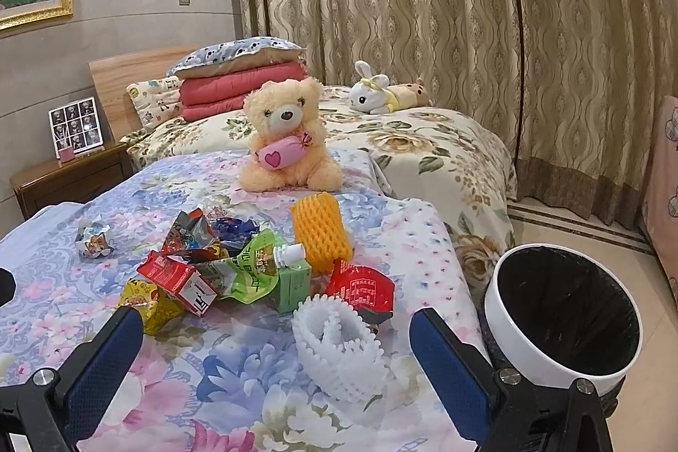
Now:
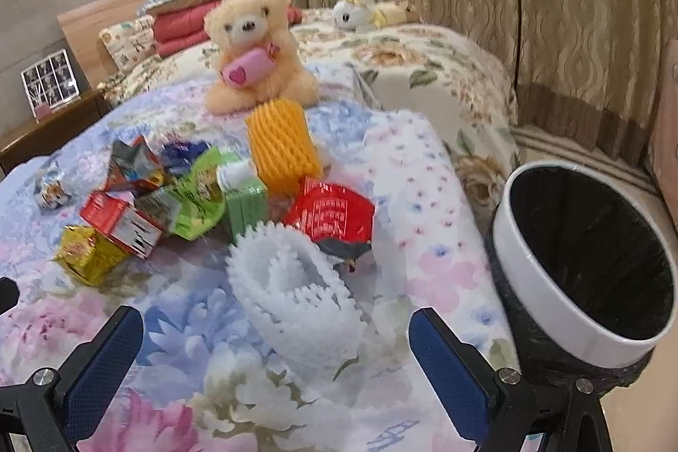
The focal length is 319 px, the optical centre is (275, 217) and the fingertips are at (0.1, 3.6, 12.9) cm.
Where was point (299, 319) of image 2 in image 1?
[346, 363]
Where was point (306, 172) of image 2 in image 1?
[341, 256]
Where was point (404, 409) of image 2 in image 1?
[416, 431]
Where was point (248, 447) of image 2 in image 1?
out of view
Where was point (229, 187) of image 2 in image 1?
[283, 265]
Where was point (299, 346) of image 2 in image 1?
[344, 383]
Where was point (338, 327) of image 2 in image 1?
[372, 369]
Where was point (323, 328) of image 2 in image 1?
[362, 370]
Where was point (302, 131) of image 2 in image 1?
[338, 222]
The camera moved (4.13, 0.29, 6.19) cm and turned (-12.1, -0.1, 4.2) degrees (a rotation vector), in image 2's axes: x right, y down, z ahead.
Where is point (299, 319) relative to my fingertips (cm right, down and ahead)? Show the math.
In image 1: (346, 363)
Lens distortion: too large to triangulate
Depth by eye ≈ 14.0 cm
Right of the camera ≈ 1.1 cm
Down from the camera ≈ 4.7 cm
Offset = (right, down, depth) - fingertips = (1.1, 4.7, 14.0) - (0.1, 3.6, 12.9) = (1.0, 1.1, 1.1) cm
Between the fingers? maybe
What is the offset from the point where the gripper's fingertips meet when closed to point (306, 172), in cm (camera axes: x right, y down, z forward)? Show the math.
In image 1: (341, 256)
Lens distortion: small
Without the rotation = (341, 256) rotated by (12.1, 0.1, -4.2) degrees = (342, 183)
Shift in x = 342 - 306 = 36 px
Pixels from centre = 342 - 275 = 67 px
Depth = (focal length * move right - pixels from centre * move ahead) / shift = (319 * 4.13 - 67 * 6.19) / 36 = (1317.47 - 414.73) / 36 = 902.74 / 36 = 25.1 cm
Right of the camera = (x - centre x) * depth / focal length = (306 - 275) * 25.1 / 319 = 2.4 cm
Down from the camera = (y - centre y) * depth / focal length = (172 - 217) * 25.1 / 319 = -3.5 cm
Offset = (right, down, depth) - fingertips = (2.4, -3.5, 25.1) - (0.1, 3.6, 12.9) = (2.3, -7.1, 12.2) cm
Between the fingers? no
